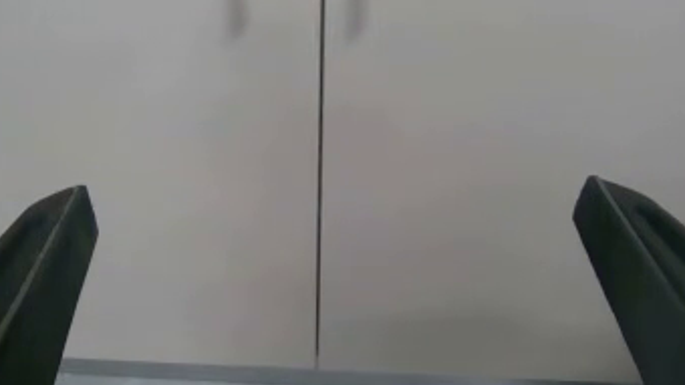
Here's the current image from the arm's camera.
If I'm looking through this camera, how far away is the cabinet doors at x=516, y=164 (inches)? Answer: Roughly 20.5 in from the viewpoint.
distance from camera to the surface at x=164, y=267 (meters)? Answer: I'd estimate 0.579 m.
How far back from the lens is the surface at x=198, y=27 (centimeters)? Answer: 43.6 cm.
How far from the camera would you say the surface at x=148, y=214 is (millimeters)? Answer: Approximately 540 mm.
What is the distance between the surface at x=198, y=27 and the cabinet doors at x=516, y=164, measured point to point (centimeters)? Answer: About 25.7 cm.
